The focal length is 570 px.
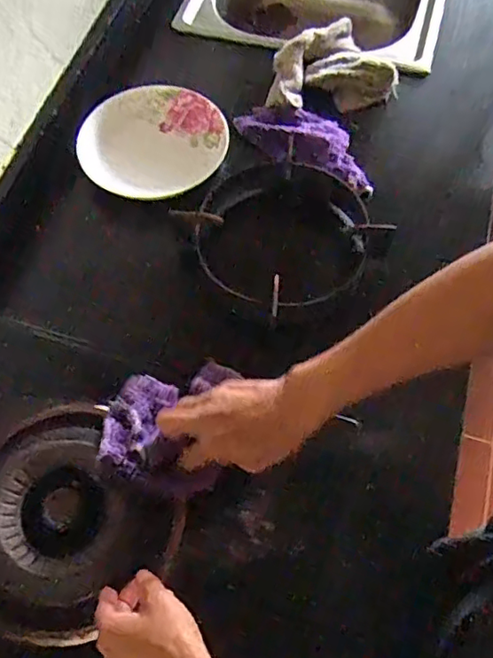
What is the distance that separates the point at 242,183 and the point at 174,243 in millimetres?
114

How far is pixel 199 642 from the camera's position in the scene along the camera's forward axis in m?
0.382

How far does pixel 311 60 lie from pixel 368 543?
2.245 ft

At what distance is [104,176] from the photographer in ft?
2.471

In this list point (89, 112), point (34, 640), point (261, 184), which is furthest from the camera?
point (89, 112)

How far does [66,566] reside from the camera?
1.674 ft

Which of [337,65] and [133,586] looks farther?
[337,65]

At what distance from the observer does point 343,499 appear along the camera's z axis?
0.538 metres

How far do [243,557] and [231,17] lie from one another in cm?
122.9

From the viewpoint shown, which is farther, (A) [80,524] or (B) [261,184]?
(B) [261,184]

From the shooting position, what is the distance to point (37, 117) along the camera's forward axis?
729 mm

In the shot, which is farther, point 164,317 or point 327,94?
point 327,94

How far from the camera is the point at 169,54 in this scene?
0.938m

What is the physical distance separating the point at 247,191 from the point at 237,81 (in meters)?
0.327

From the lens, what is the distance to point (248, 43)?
0.920 m

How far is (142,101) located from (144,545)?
1.979ft

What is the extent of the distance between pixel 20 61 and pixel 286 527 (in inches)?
24.20

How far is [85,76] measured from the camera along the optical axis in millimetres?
803

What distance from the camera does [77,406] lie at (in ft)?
1.980

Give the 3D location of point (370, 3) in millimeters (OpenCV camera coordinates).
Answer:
(261, -688, 1238)

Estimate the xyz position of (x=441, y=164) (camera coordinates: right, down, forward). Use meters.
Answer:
(0.287, -0.243, 0.865)

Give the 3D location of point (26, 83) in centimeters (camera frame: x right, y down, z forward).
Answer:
(-27.2, -30.2, 69.7)

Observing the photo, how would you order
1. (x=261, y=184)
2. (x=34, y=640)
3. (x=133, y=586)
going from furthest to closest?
(x=261, y=184) > (x=34, y=640) > (x=133, y=586)
